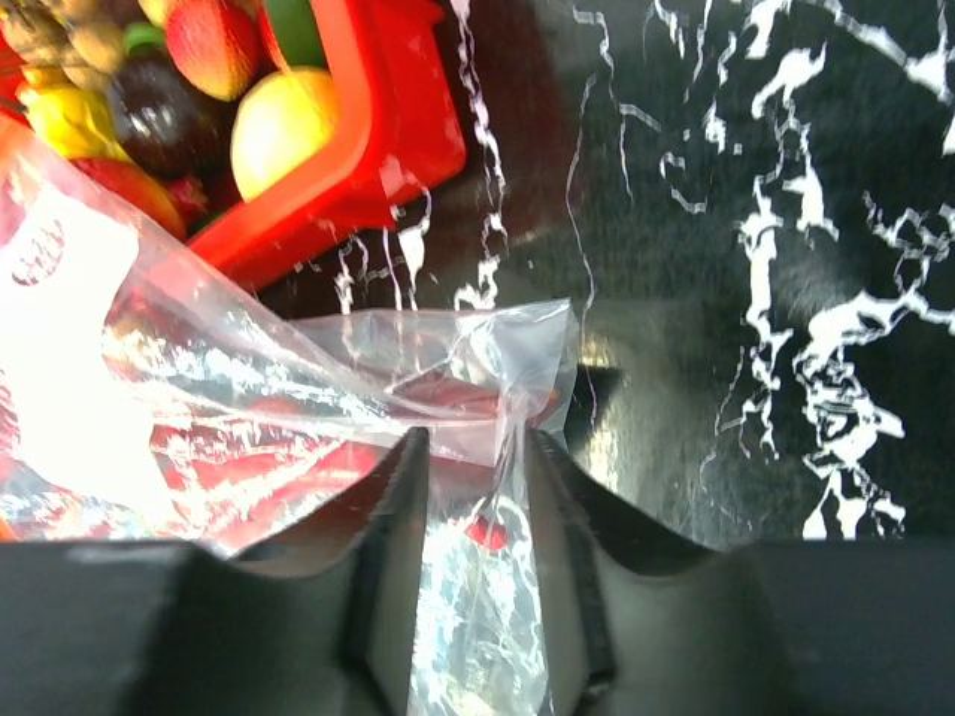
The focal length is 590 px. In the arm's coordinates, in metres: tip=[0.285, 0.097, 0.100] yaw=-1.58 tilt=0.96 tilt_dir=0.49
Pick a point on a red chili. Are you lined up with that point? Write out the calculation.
Red chili: pixel (254, 464)
Going straight down, the gripper lands at: (608, 401)
Error right in the image ≈ -0.110 m
Error up in the image ≈ -0.023 m
Image right, in the arm's axes = (cos(yaw), sin(yaw)) = (cos(-1.58), sin(-1.58)) = (-0.009, -1.000)
Image up, in the arm's axes = (-sin(yaw), cos(yaw)) = (1.000, -0.009)
Move = error right · image right + error up · image up = -0.110 · (-0.009, -1.000) + (-0.023) · (1.000, -0.009) = (-0.022, 0.110) m
Goal = tip + move = (0.285, 0.097) + (-0.022, 0.110) = (0.263, 0.207) m
Distance to move = √((-0.022)² + 0.110²) = 0.112 m
Lined up (within 0.02 m)? 0.112 ≥ 0.02, so no
